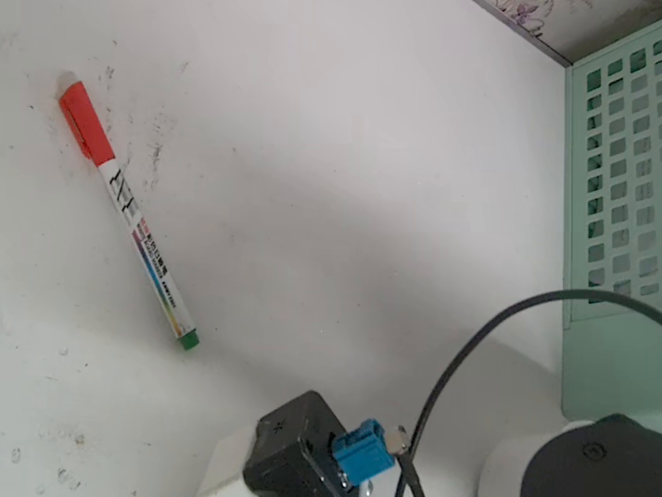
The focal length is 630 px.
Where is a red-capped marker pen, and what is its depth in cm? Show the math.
Pixel: (75, 104)
Edges: (68, 88), (189, 348)
Size in the image = √((189 − 68)² + (348 − 88)²) = 287 px
Real size ≈ 14.0 cm
Depth = focal length × real size / size in the image = 630 × 14.0 / 287 = 30.7 cm
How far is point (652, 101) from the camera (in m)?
0.53
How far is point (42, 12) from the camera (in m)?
0.34
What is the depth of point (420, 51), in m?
0.51
